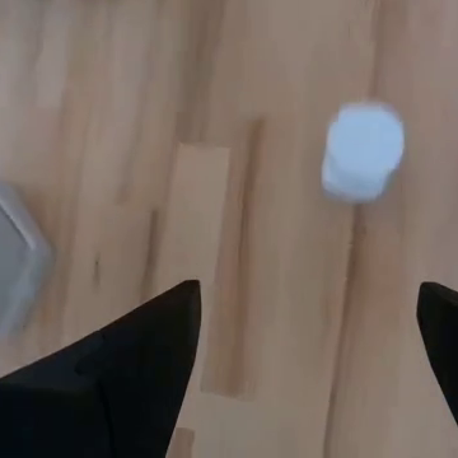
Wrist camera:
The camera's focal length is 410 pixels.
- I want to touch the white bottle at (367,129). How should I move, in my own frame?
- 0.033 m to the right, 0.034 m up and 0.116 m forward in the gripper frame.
